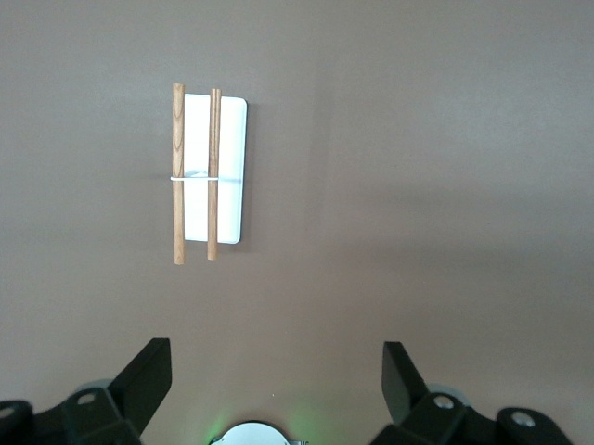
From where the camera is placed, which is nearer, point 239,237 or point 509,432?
point 509,432

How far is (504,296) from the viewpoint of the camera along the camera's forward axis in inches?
25.17

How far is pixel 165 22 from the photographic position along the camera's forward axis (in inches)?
21.64

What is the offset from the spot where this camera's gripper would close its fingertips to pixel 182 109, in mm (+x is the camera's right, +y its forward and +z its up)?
(-140, 293, 211)

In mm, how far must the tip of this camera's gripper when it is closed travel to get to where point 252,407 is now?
612

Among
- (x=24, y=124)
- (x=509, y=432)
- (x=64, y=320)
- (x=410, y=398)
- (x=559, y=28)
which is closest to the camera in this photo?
(x=509, y=432)

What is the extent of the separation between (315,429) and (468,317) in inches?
14.45

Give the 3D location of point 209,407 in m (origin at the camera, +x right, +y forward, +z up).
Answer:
(-0.177, 0.698, -0.354)

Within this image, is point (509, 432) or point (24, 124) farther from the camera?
point (24, 124)

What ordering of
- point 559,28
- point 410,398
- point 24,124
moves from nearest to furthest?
point 410,398 < point 559,28 < point 24,124

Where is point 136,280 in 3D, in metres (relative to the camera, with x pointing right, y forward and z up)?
(-0.293, 0.643, -0.097)

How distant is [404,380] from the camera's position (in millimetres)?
120

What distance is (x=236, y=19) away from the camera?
54.7cm

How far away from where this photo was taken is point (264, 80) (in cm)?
56.7

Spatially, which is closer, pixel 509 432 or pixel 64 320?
pixel 509 432

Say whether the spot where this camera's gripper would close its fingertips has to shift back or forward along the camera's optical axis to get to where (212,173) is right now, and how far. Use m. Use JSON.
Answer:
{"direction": "forward", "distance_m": 0.334}

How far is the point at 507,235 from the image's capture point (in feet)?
2.017

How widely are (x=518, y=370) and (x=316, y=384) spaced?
380 mm

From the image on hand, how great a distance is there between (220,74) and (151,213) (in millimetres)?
258

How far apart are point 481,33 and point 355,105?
21.7 centimetres

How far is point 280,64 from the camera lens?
0.561m

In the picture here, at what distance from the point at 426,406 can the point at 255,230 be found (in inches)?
20.79

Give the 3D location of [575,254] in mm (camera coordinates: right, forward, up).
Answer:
(480, 620, -49)

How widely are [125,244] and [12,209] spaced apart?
201 mm

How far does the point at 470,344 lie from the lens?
2.166 ft

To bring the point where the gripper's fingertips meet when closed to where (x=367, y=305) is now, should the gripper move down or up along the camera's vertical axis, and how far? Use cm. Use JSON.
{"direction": "down", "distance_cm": 8.0}

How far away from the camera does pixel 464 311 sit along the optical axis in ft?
2.120
